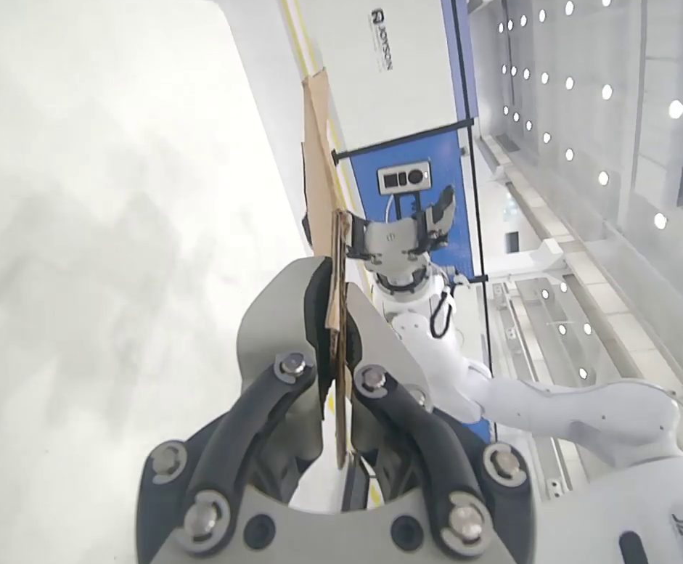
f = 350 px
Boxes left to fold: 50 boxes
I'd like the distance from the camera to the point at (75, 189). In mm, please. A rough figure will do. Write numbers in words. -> Two hundred seventy-nine millimetres
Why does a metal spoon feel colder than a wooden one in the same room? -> Metal conducts heat away from your hand faster than wood does.
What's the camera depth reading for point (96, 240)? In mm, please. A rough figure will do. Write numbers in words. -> Two hundred ninety-two millimetres
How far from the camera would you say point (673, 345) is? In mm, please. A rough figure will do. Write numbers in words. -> Four thousand seventeen millimetres
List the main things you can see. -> Gripper jaws, cardboard, white robot arm, blue and white panel, round lights
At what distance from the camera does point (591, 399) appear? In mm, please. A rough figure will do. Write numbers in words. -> Five hundred ten millimetres
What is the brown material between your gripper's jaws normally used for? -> Packaging and making boxes
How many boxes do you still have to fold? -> I still have 50 boxes to fold.
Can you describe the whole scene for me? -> My gripper's jaws are closed around a thin piece of brown cardboard, next to a large pale surface. Beyond it is a white robot arm with its own gripper, in front of a blue and white panel. The background is a bright indoor space with many small round lights.
